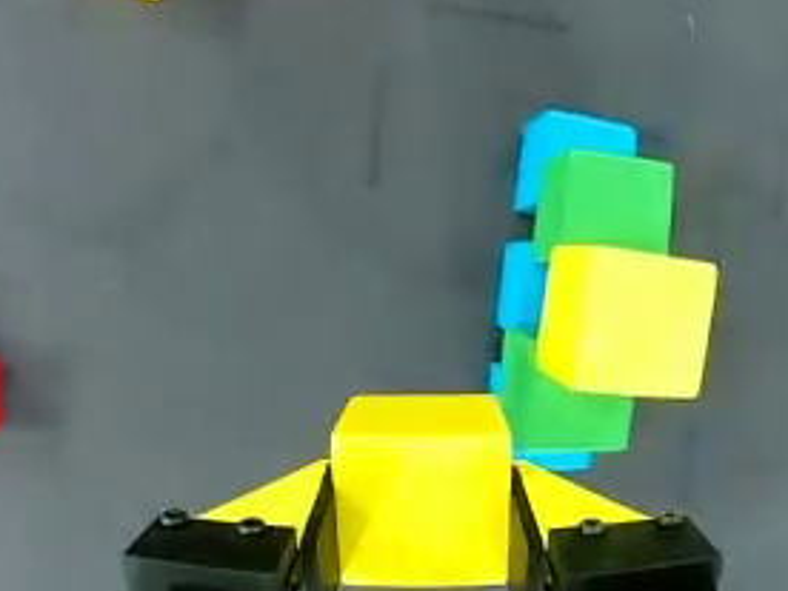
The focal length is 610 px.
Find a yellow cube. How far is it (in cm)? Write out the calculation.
Position in the image: (626, 321)
Edges: (615, 391), (636, 253)
Size in the image = √((636 - 615)² + (391 - 253)²) = 140 px
Real size ≈ 2.8 cm
Depth = focal length · real size / size in the image = 610 · 2.8 / 140 = 12.2 cm
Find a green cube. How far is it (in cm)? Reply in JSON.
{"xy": [600, 198], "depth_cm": 14.8}
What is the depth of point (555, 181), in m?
0.16
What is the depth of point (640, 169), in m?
0.15
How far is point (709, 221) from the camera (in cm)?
21.4
